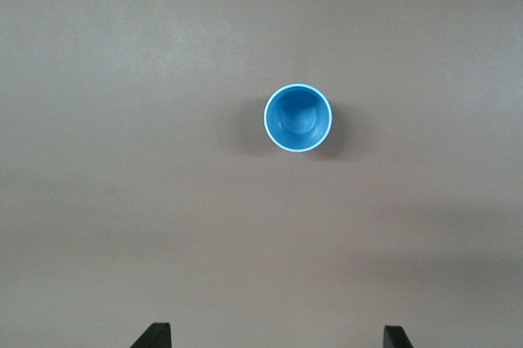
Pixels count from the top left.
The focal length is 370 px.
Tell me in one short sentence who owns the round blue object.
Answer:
I can't tell who owns it from the photo.
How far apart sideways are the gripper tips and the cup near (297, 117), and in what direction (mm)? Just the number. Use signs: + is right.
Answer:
5
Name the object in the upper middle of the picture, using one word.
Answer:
Cup
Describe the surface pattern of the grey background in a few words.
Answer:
Plain and smooth, no bold pattern
